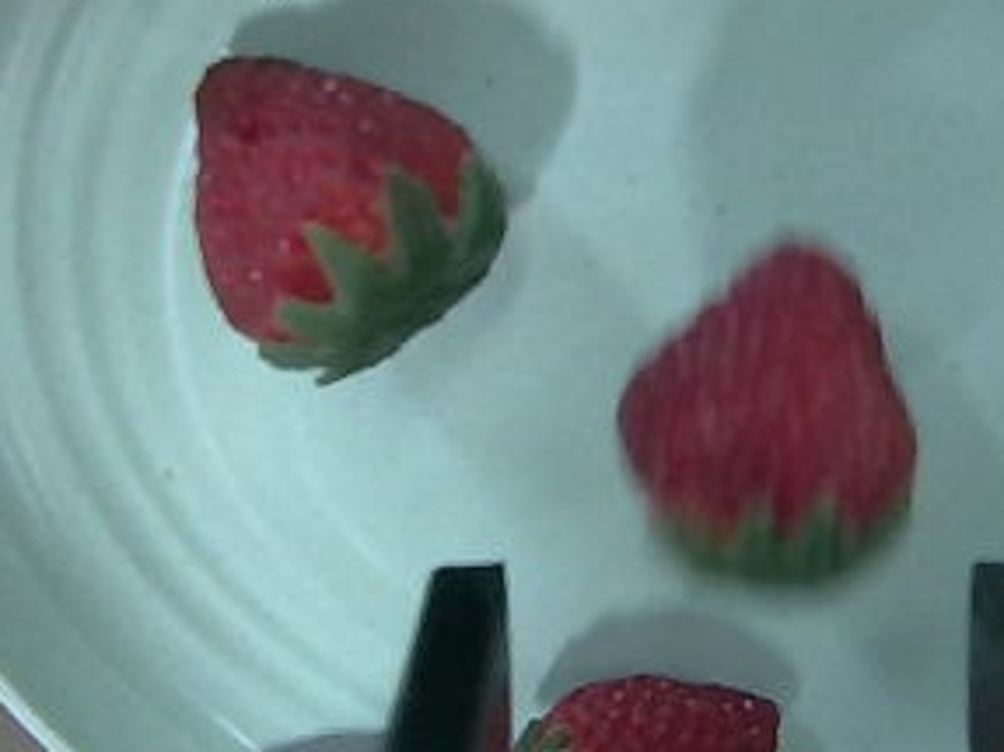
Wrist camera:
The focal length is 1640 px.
The physical width of the strawberry near (344, 204) comes out to 3.1 cm.
